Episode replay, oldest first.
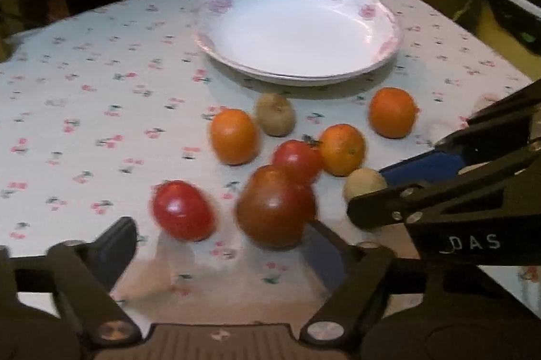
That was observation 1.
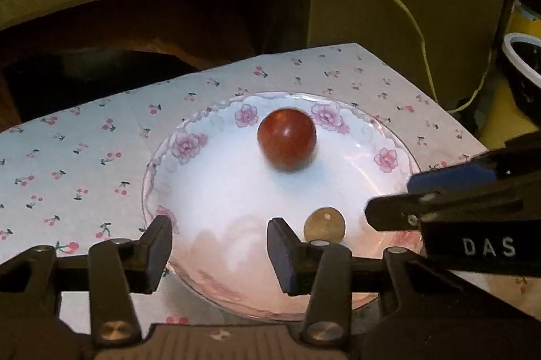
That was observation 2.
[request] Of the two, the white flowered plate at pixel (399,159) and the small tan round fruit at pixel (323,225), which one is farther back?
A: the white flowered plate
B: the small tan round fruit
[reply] A
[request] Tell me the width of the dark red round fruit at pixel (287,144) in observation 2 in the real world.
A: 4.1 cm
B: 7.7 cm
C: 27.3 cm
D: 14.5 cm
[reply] A
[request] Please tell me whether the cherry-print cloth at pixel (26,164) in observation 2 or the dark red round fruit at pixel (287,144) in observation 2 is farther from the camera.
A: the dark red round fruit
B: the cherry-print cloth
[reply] B
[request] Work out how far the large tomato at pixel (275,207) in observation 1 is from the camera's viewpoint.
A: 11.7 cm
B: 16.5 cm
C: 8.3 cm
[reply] B
